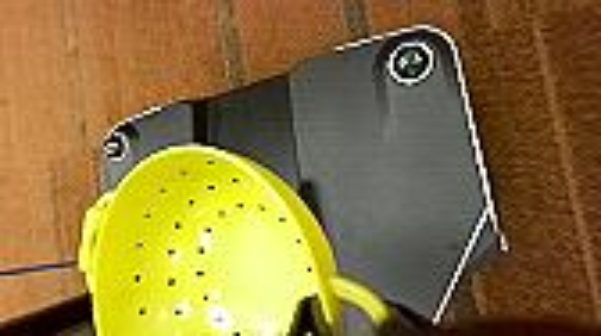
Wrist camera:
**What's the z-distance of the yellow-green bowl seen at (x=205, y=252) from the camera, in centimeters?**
17.3

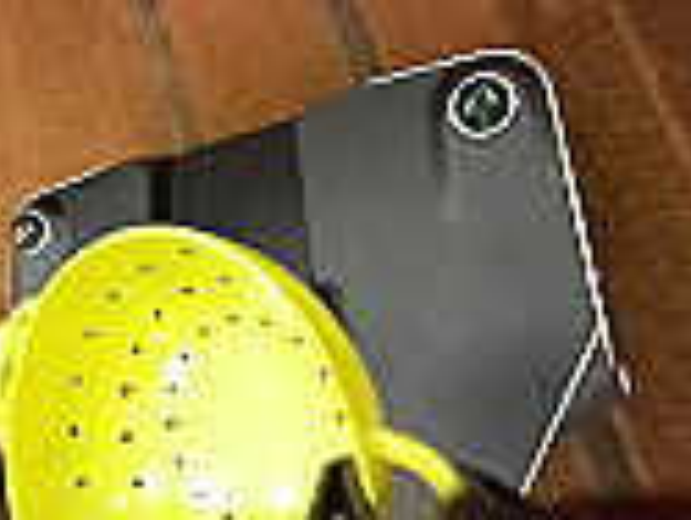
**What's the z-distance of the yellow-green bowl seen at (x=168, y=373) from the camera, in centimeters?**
17.6

